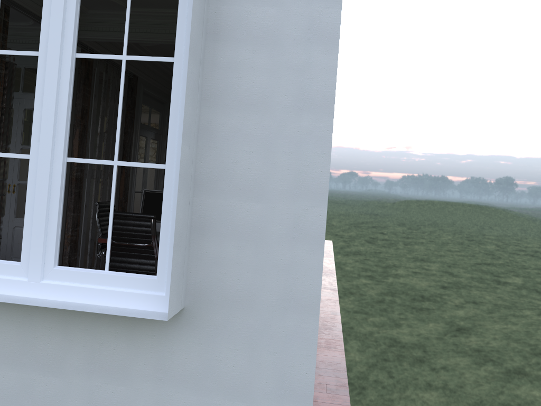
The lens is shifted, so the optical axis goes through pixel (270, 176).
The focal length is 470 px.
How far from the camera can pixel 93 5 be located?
464 centimetres

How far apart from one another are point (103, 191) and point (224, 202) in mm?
4111

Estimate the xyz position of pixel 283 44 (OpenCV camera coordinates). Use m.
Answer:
(0.07, -0.68, 2.42)

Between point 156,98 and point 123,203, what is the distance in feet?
6.22

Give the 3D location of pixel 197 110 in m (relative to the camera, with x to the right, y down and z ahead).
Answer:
(-0.38, -0.34, 2.41)

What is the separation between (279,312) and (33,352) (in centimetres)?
137

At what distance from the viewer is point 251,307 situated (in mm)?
2397

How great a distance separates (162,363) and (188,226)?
0.73 meters

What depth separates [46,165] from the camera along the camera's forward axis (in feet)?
7.91

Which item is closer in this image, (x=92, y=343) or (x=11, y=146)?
(x=92, y=343)

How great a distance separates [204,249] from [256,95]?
2.78 ft

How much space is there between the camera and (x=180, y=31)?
7.75 ft

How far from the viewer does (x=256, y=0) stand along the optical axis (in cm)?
244

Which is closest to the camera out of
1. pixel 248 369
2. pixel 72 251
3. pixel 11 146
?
pixel 248 369

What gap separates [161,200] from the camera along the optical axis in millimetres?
4777

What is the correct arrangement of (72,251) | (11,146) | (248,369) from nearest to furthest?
(248,369) < (72,251) < (11,146)

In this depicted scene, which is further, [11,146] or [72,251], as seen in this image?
[11,146]

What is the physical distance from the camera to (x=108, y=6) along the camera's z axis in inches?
182

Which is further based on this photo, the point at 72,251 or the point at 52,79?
the point at 72,251

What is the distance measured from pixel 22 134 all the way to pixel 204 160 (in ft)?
13.9

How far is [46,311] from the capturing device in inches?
99.6

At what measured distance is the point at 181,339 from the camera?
2.44 meters

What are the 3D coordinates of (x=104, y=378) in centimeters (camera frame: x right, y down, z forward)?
(-88, 107, 248)
